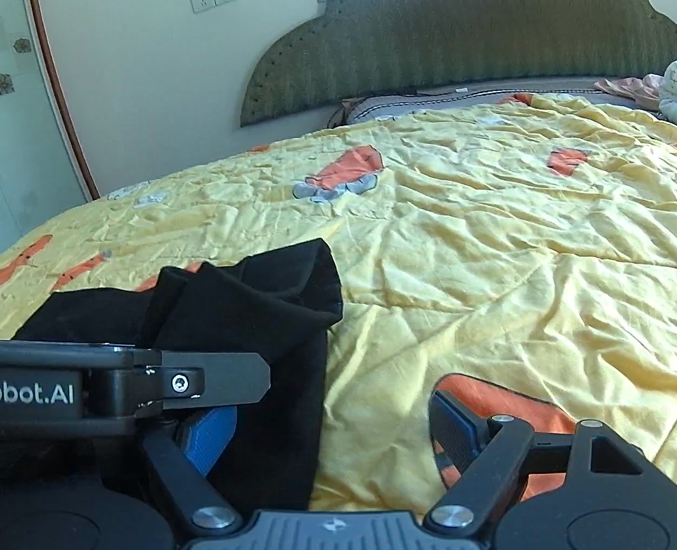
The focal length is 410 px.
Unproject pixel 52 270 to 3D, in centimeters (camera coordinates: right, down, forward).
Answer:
(-38.8, -1.3, 45.5)

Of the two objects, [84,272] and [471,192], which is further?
[84,272]

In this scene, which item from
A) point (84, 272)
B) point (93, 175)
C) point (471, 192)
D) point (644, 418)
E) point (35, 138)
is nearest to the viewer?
point (644, 418)

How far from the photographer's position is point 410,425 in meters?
0.157

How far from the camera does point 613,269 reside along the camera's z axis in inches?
8.34

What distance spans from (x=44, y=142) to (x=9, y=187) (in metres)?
0.296

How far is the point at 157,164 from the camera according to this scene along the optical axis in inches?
59.14

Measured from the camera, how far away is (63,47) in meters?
1.205

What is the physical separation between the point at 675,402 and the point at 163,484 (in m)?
0.189

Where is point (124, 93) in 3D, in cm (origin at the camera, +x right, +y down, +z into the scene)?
(-83.7, -73.4, 134.2)

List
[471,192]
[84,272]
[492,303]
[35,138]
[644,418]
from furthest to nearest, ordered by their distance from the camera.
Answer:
[35,138], [84,272], [471,192], [492,303], [644,418]

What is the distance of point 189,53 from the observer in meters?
1.287

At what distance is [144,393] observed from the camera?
0.077 metres

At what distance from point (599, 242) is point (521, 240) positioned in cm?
5.7

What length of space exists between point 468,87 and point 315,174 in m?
1.018

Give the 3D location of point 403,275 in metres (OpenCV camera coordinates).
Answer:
(0.042, 0.000, 0.259)

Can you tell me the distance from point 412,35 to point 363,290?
4.338ft

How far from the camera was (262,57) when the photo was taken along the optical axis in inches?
50.83

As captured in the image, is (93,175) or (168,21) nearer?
(168,21)

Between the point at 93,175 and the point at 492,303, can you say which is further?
the point at 93,175

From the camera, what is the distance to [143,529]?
1.87 inches

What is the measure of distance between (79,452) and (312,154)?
59.0cm

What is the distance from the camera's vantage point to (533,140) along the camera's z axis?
46.3 cm
